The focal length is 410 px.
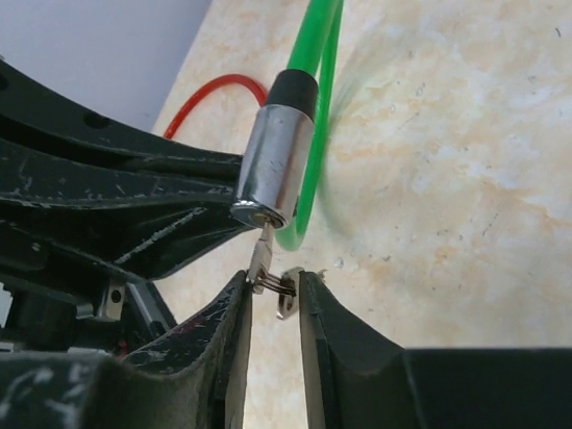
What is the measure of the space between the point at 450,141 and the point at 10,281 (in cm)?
26.1

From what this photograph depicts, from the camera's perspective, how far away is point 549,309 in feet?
0.674

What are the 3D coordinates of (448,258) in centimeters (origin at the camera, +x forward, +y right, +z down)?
(25.3, 10.2, 2.8)

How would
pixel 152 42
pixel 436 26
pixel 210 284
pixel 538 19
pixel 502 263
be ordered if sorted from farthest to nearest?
1. pixel 152 42
2. pixel 210 284
3. pixel 436 26
4. pixel 538 19
5. pixel 502 263

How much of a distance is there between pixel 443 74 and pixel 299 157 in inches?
8.29

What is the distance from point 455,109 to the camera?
0.282m

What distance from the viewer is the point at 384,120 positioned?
32.7 cm

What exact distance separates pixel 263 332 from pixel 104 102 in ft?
1.806

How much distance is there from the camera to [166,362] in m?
0.070

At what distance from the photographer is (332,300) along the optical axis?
0.360ft

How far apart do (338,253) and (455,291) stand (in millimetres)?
99

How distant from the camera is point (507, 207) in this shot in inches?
9.31

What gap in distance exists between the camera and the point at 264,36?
0.516m

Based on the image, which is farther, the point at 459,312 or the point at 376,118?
the point at 376,118

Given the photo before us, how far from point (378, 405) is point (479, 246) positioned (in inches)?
8.78

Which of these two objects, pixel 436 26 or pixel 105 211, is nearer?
pixel 105 211

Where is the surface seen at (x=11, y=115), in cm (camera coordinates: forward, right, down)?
(13.4, -9.0, -3.3)

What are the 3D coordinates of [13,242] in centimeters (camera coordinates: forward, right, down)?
(13.9, -9.4, 0.9)

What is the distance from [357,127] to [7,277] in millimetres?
274

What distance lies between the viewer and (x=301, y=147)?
0.141 m

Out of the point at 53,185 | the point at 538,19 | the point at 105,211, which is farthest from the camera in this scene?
the point at 538,19

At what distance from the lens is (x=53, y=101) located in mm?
145

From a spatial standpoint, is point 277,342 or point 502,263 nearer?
point 502,263
